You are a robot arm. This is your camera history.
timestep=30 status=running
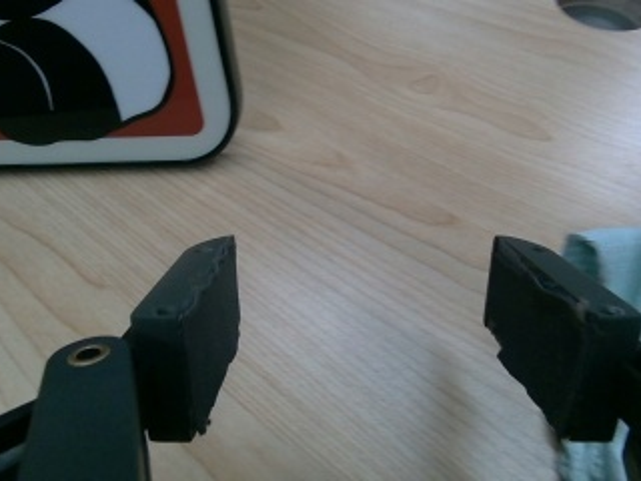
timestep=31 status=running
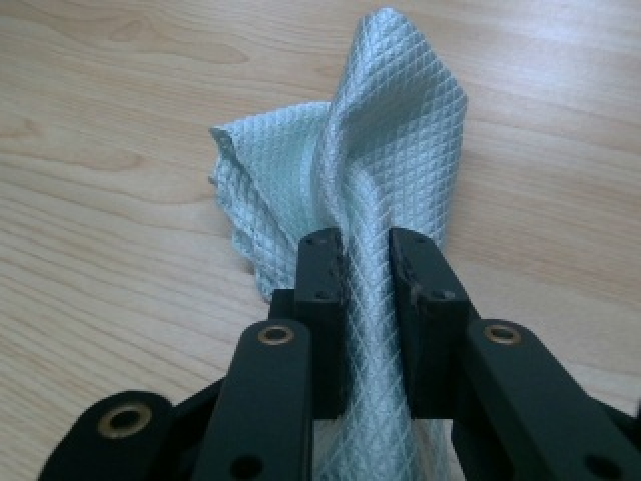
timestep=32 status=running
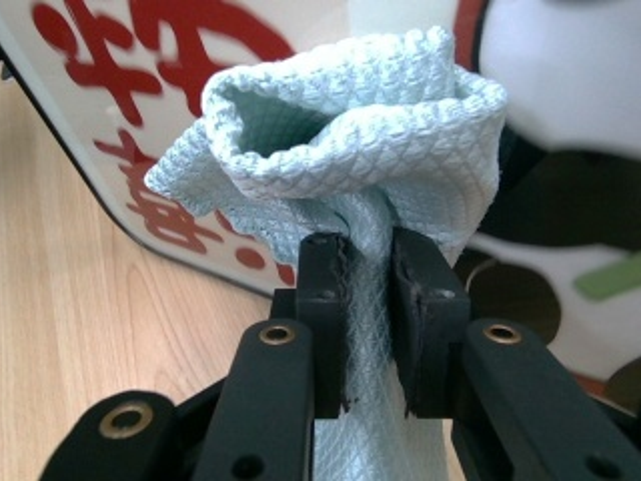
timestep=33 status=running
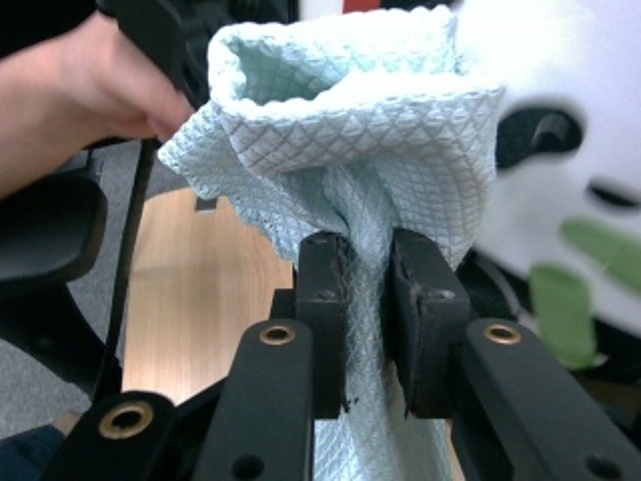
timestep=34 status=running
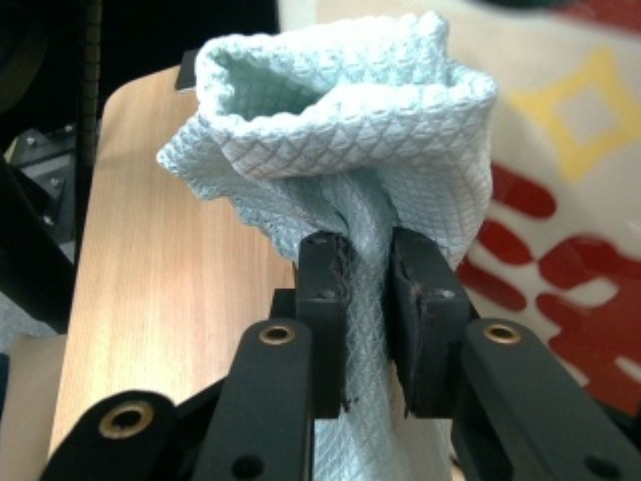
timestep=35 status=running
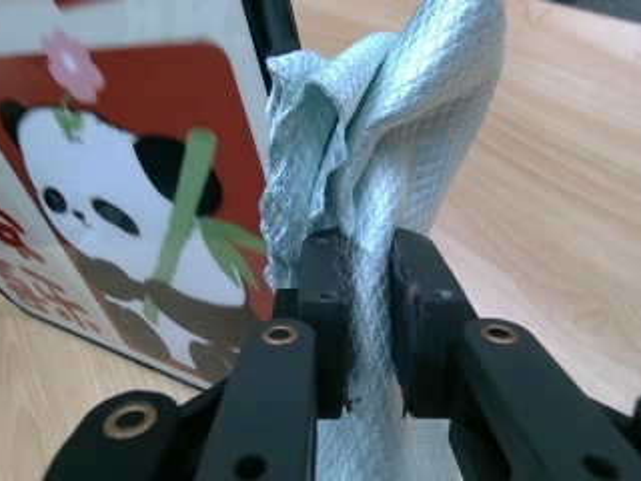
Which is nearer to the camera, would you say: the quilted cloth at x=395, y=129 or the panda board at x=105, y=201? The quilted cloth
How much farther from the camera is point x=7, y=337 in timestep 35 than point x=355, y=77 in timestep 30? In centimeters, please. 12.7 cm
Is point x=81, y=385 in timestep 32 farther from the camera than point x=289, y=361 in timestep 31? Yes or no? Yes
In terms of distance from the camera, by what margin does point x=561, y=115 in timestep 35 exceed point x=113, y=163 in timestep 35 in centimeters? 12.4 cm
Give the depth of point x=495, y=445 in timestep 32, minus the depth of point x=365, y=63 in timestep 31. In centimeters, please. -3.1 cm
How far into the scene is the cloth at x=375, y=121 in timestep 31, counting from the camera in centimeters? 10.0 cm
